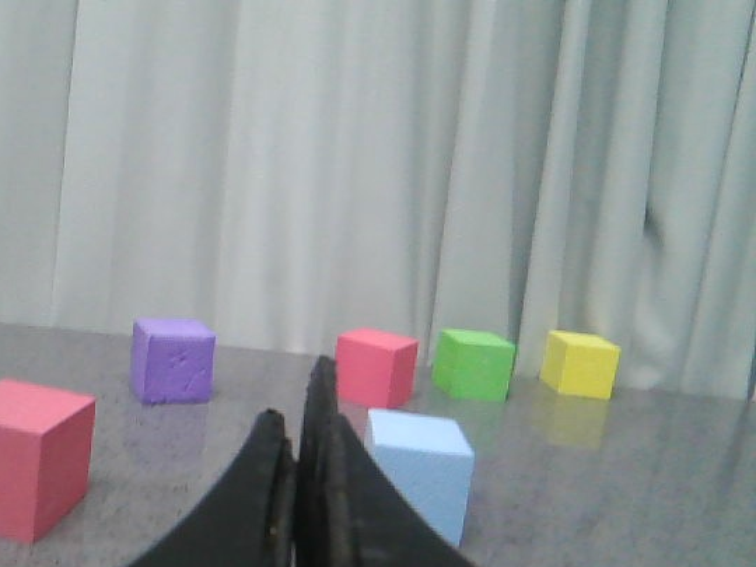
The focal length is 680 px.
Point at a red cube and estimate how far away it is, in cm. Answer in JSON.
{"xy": [14, 440], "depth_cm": 35.3}
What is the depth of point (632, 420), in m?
0.717
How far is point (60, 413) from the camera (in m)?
0.378
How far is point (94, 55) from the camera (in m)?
0.744
